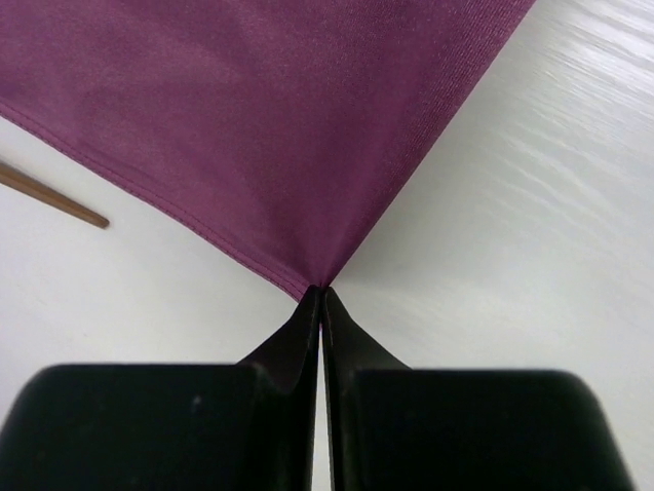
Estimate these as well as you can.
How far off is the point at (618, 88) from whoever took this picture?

10.1 centimeters.

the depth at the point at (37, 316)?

25.2 centimeters.

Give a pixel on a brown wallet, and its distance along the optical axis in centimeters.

No brown wallet in view, so I can't say.

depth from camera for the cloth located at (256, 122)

13.9 centimeters.

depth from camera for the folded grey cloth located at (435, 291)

No folded grey cloth in view, so I can't say.

